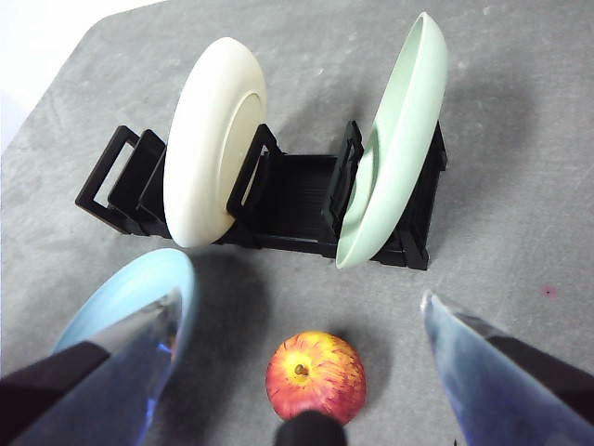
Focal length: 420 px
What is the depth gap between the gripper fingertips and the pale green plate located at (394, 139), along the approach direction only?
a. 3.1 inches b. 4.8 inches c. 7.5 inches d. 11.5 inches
b.
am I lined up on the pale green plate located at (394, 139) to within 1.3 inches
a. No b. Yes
a.
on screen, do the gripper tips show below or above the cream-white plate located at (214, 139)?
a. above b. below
b.
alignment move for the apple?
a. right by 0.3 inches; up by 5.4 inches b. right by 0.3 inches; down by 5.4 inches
b.
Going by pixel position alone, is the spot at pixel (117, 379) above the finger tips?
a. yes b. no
b.
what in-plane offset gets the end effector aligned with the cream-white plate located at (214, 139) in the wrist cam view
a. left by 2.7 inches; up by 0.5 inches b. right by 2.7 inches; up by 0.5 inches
a.
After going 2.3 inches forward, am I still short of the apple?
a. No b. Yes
b.
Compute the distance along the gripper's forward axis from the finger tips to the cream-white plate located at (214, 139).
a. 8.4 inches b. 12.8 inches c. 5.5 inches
a.
